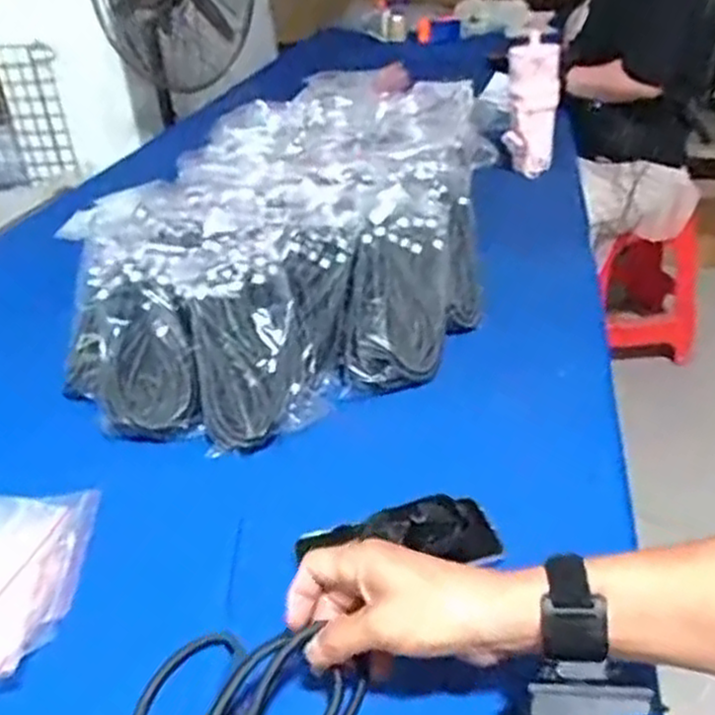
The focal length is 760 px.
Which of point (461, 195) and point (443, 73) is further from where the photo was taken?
point (443, 73)

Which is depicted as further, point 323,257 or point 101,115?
point 101,115

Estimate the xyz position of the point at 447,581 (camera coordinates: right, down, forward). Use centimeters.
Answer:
(5.3, 13.1, 44.2)

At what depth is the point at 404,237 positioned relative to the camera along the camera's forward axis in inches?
31.88

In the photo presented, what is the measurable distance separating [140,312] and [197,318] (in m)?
0.057

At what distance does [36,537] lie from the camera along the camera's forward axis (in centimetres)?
62.7

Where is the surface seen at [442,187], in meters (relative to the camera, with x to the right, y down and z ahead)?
(0.105, -0.209, 0.930)

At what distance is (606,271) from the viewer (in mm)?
2278

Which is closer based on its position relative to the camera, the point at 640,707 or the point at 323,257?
the point at 640,707

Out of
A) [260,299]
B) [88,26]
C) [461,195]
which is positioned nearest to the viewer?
[260,299]

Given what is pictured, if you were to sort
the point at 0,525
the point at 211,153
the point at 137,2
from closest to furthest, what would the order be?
the point at 0,525 < the point at 211,153 < the point at 137,2

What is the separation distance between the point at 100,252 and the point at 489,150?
0.859 meters

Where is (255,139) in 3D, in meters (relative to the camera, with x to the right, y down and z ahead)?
(-0.142, -0.303, 1.055)

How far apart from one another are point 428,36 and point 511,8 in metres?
0.296

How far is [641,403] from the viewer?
224.1 cm

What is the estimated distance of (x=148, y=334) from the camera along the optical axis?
75.4 cm

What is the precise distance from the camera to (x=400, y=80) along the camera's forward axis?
211.5cm

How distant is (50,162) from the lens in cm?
235.5

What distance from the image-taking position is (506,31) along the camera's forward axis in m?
2.589

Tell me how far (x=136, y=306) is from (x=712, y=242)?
2.365 metres

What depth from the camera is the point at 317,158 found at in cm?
100.9

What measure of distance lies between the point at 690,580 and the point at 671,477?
7.145 ft

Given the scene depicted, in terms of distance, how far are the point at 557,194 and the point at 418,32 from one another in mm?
1540
